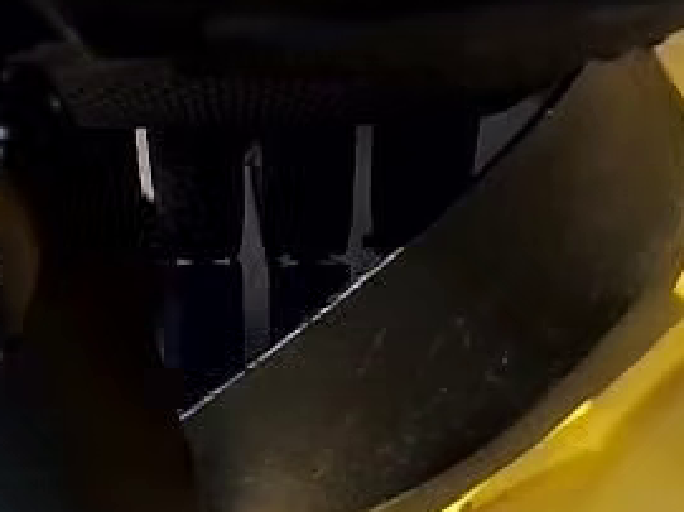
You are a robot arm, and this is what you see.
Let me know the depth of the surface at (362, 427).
10.1 cm
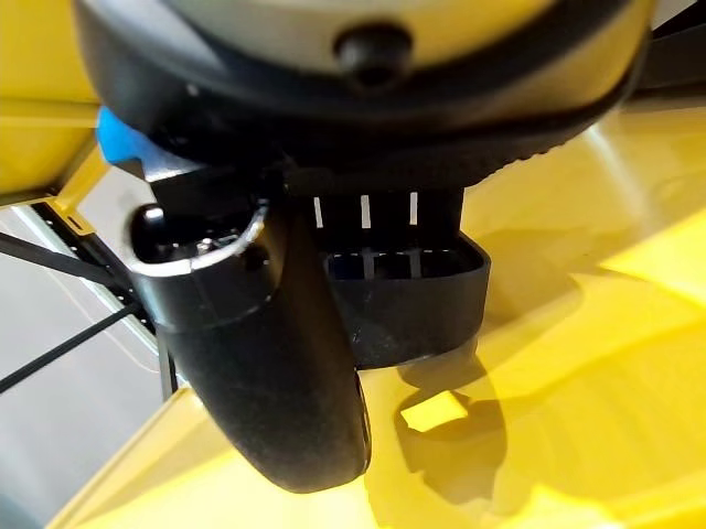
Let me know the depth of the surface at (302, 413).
7.6 cm
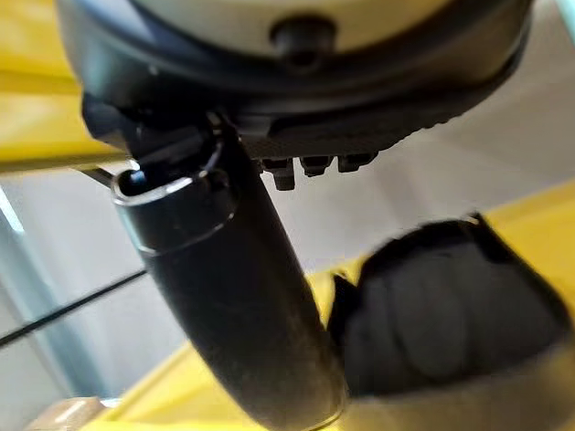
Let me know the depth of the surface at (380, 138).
7.3 cm
